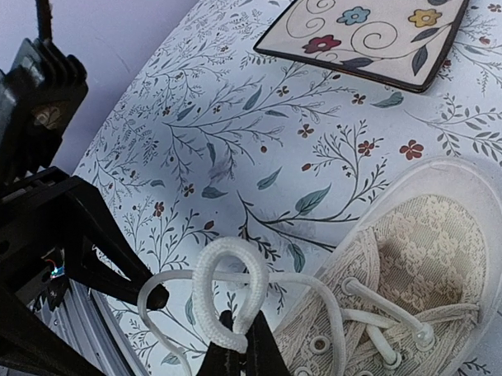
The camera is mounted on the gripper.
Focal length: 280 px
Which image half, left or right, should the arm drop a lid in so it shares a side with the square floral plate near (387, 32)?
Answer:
right
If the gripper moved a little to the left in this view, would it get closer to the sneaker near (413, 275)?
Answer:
no
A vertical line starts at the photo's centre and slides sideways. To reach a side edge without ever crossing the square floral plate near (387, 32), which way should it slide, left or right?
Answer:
left
